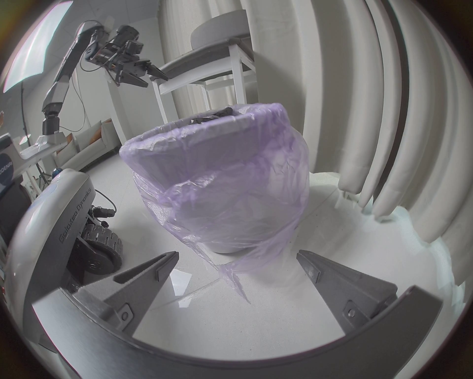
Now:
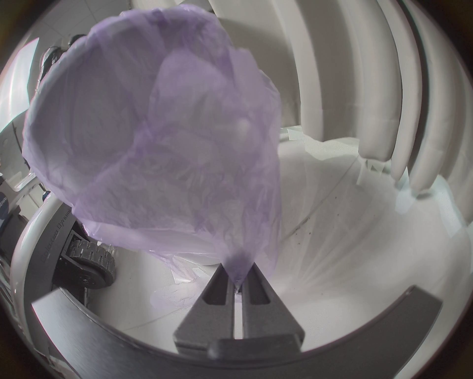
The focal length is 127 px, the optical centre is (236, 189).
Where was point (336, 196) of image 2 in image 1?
[317, 214]
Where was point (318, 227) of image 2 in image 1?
[303, 233]
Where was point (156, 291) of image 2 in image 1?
[173, 276]
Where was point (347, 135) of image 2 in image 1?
[332, 170]
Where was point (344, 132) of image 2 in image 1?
[330, 168]
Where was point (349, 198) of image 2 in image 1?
[326, 216]
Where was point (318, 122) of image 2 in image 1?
[312, 159]
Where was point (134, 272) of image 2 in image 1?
[145, 260]
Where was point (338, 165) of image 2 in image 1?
[321, 192]
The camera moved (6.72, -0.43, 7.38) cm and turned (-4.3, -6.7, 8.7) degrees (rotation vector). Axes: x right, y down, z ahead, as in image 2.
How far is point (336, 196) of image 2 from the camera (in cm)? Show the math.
Match in image 1: (317, 214)
Lens distortion: too large to triangulate
Estimated depth: about 18.3 cm
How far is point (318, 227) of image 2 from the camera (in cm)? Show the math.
Match in image 1: (303, 233)
Lens distortion: too large to triangulate
Estimated depth: about 16.4 cm
